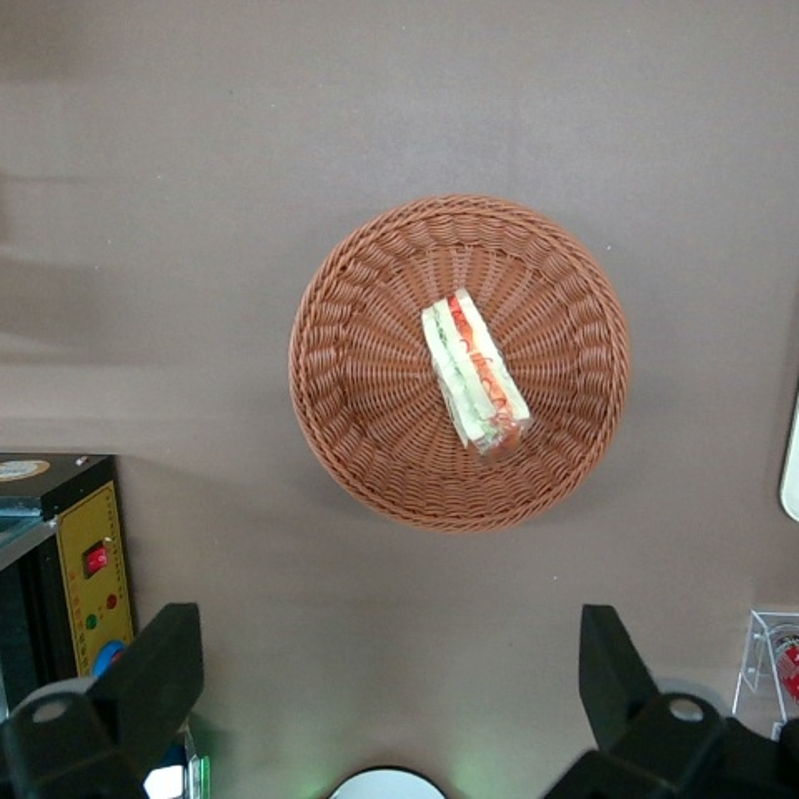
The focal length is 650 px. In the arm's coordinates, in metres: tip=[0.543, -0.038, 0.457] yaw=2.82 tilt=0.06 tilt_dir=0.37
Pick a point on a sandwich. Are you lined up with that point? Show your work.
Sandwich: pixel (473, 375)
Spot straight below the gripper: (448, 379)
Error right in the image ≈ 0.020 m
Error up in the image ≈ 0.003 m
Image right, in the arm's axes = (cos(yaw), sin(yaw)) = (cos(2.82), sin(2.82)) = (-0.949, 0.316)
Image up, in the arm's axes = (-sin(yaw), cos(yaw)) = (-0.316, -0.949)
Move = error right × image right + error up × image up = 0.020 × (-0.949, 0.316) + 0.003 × (-0.316, -0.949) = (-0.020, 0.003) m
Target = tip + move = (0.543, -0.038) + (-0.020, 0.003) = (0.523, -0.035) m
Distance to move = √((-0.020)² + 0.003²) = 0.02022 m
Lined up (within 0.02 m)? 0.02022 ≥ 0.02, so no
